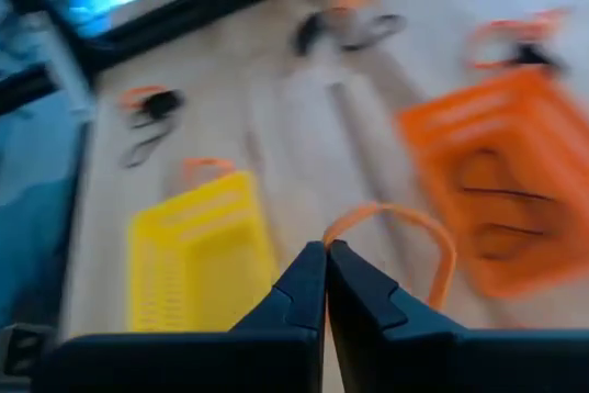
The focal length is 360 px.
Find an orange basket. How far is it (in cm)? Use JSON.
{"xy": [531, 178], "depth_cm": 27.5}
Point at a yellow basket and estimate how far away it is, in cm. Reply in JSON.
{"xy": [202, 262], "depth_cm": 32.4}
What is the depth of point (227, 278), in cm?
30.9
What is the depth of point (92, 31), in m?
0.55
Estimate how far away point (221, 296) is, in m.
0.30
